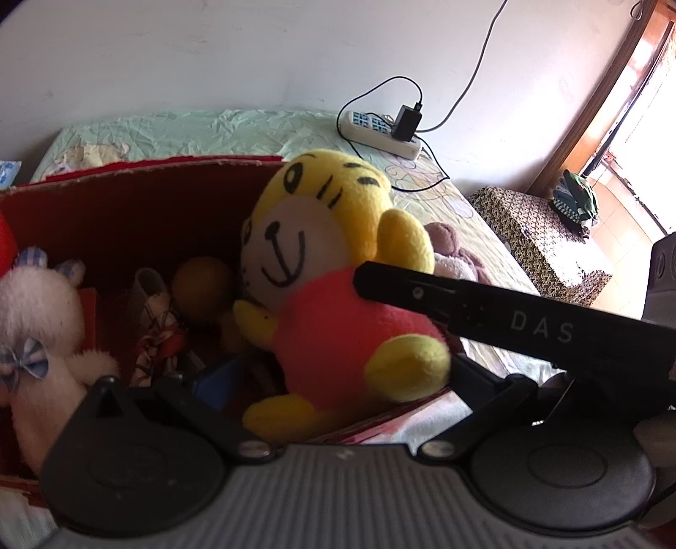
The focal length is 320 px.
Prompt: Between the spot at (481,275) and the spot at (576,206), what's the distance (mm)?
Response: The straight-line distance between the spot at (481,275) and the spot at (576,206) is 1160 millimetres.

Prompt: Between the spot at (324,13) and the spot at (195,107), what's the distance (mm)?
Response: The straight-line distance between the spot at (324,13) and the spot at (195,107) is 307 millimetres.

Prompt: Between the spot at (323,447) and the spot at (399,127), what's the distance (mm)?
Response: The straight-line distance between the spot at (323,447) and the spot at (399,127) is 595 millimetres.

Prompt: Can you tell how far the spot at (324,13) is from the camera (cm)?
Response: Along the camera's viewing axis, the spot at (324,13) is 43.3 centimetres out.

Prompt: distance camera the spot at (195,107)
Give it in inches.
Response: The depth of the spot at (195,107) is 19.1 inches.

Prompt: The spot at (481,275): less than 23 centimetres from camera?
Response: No

